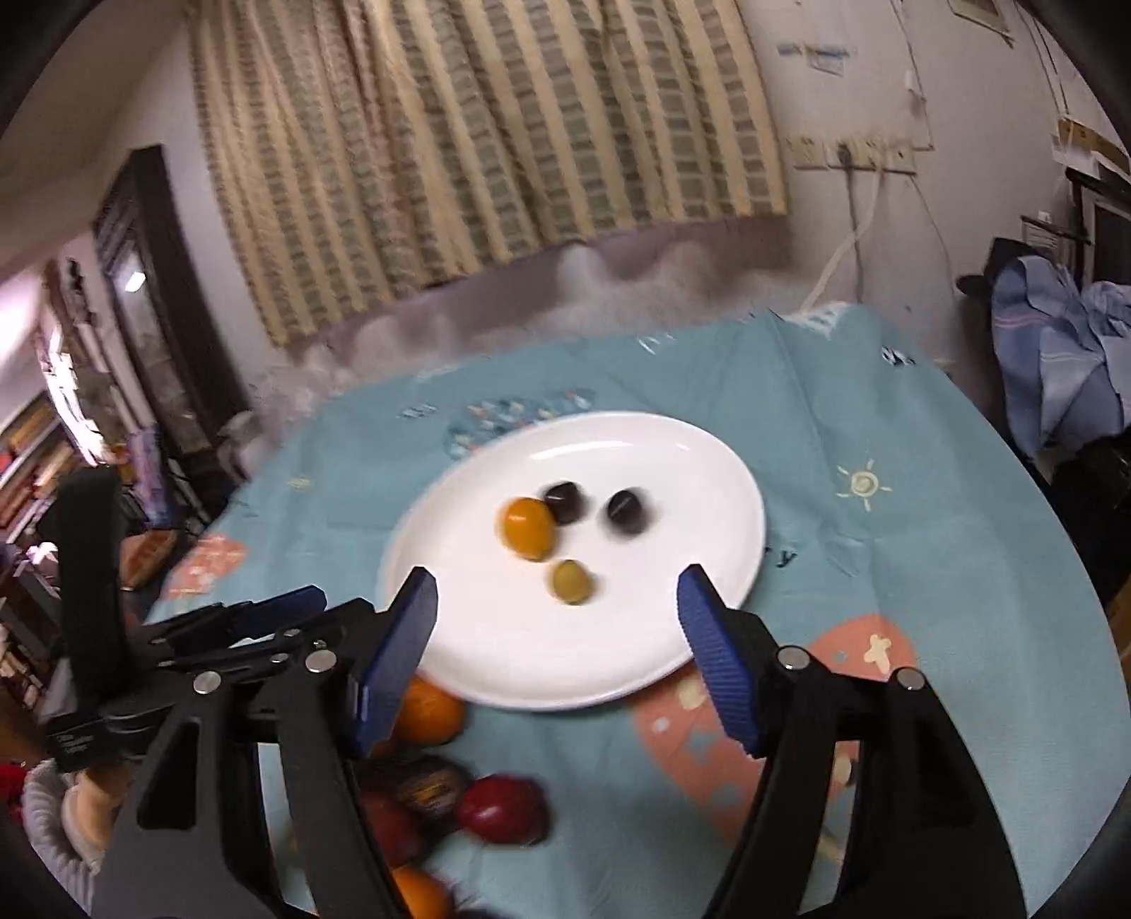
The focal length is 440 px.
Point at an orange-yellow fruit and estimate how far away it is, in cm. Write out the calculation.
Pixel: (529, 528)
Edges: (527, 498), (527, 560)
Span in the image = 560 − 498 = 62 px
Physical span ≈ 4.3 cm
Distance from the camera = focal length × physical span ÷ span in the image = 440 × 4.3 ÷ 62 = 30.5 cm
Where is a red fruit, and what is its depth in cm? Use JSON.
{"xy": [504, 808], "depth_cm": 14.3}
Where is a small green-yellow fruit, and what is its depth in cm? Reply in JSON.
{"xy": [570, 581], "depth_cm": 25.3}
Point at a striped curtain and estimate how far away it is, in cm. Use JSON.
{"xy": [459, 141], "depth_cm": 69.5}
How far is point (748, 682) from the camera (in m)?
0.068
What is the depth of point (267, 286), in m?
1.030
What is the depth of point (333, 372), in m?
1.250
